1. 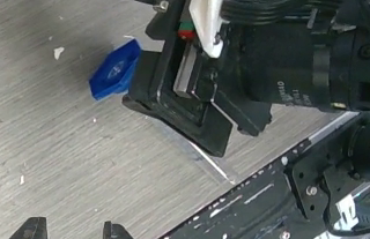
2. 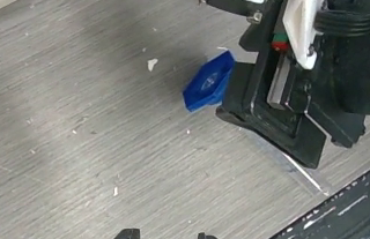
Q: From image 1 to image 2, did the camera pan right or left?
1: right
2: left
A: 2
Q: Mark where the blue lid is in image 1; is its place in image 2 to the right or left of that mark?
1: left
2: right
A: 2
